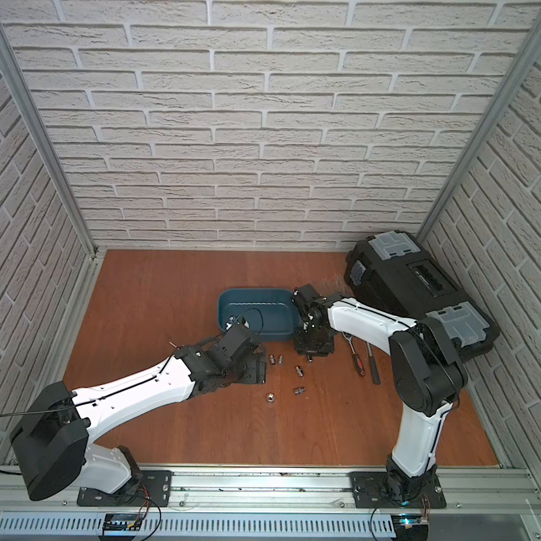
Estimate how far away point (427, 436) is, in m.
0.58
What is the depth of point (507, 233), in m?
0.83
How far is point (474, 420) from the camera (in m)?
0.87
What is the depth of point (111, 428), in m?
0.48
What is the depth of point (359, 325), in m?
0.63
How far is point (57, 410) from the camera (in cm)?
47.3
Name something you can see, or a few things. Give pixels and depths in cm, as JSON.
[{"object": "black grey toolbox", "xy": [389, 273], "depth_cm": 94.8}, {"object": "teal plastic storage box", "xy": [276, 311], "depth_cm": 107.8}, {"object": "aluminium front rail frame", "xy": [339, 517], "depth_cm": 72.4}]
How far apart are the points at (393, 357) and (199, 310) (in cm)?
64.8
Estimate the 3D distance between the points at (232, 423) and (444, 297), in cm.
64.6
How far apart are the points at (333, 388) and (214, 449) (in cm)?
34.9
